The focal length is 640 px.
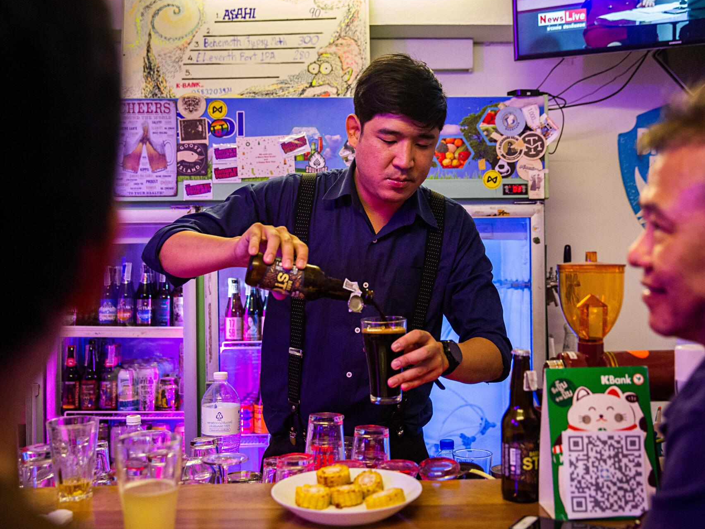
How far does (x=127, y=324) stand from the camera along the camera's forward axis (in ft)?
11.8

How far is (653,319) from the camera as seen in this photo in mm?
932

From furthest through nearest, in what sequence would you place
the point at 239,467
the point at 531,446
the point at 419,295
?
the point at 239,467
the point at 419,295
the point at 531,446

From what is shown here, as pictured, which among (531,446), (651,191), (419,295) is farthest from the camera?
(419,295)

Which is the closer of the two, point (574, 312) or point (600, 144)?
point (574, 312)

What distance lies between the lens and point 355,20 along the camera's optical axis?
3.65m

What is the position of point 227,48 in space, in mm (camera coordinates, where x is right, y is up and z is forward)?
(-721, 1249, 3728)

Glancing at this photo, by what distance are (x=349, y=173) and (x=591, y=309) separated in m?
1.05

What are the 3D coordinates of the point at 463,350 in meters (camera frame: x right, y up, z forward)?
(0.35, -0.27, 2.00)

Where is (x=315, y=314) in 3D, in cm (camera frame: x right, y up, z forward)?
(-12, -17, 218)

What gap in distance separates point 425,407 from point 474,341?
0.33m

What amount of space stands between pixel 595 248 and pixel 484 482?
2719 millimetres

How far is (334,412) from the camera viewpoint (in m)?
2.16

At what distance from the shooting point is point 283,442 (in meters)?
2.12

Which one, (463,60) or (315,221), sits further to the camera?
(463,60)

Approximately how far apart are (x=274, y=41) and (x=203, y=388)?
1.99 meters

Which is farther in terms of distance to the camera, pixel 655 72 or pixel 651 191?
pixel 655 72

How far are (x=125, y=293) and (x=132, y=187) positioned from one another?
68cm

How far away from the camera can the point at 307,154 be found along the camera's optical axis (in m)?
3.45

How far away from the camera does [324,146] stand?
344cm

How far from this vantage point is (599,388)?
134 cm

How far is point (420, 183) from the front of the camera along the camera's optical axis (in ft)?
7.03

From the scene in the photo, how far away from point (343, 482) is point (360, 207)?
1.15 metres
